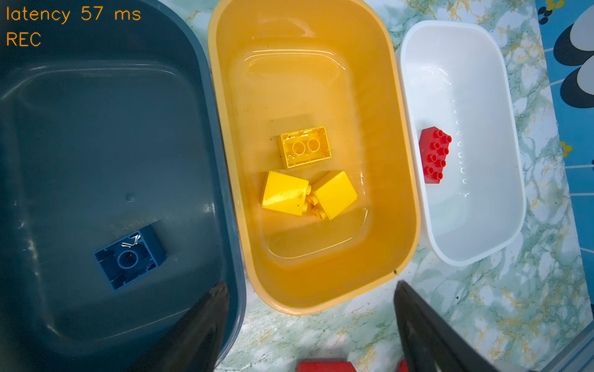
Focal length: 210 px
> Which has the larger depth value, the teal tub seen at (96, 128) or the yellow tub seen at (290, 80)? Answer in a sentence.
It would be the yellow tub.
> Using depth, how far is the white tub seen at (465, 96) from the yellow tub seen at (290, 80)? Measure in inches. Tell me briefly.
9.8 inches or so.
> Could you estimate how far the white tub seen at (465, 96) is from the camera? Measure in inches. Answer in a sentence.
The depth is 11.5 inches.
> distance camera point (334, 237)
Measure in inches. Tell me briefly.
9.4 inches or so.
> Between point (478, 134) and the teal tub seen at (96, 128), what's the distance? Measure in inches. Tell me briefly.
Around 16.7 inches, point to point.
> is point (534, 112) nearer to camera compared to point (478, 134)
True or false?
false
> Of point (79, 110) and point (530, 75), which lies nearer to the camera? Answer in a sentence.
Point (79, 110) is closer to the camera.
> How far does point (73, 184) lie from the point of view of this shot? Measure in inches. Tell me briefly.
About 6.5 inches from the camera.
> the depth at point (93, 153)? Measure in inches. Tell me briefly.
About 6.7 inches from the camera.
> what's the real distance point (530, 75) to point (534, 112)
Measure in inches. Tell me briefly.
Just about 2.6 inches.
